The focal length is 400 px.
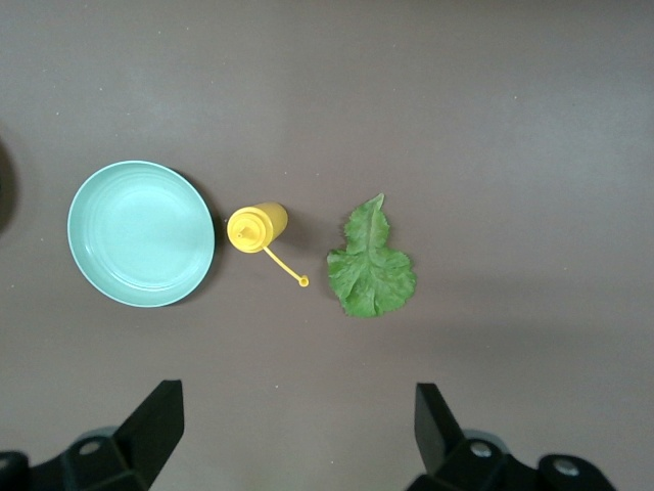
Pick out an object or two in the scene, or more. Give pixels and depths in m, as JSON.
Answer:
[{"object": "green lettuce leaf", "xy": [369, 269], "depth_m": 0.545}, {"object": "yellow squeeze bottle", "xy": [257, 227], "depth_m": 0.396}, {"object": "mint green plate", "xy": [141, 233], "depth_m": 0.545}]

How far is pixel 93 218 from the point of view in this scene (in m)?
0.537

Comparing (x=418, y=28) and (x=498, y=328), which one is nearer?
(x=418, y=28)

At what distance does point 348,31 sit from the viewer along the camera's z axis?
1.644 feet

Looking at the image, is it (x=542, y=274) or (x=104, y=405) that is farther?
(x=104, y=405)

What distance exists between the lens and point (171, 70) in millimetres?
514

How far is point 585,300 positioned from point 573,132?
0.763 ft

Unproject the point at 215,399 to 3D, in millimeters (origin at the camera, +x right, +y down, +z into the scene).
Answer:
(-173, 230, 595)

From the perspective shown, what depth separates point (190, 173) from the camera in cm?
53.6

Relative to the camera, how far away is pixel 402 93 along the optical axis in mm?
513

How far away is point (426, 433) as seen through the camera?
13.0 centimetres

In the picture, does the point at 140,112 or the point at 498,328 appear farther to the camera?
the point at 498,328

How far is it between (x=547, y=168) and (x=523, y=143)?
47 millimetres

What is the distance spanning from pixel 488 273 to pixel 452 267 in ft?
0.172

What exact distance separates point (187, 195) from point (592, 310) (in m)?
0.586

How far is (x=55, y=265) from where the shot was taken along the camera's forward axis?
563 mm

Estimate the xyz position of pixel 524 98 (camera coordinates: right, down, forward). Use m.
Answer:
(0.254, -0.193, 0.511)

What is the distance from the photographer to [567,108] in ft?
1.679
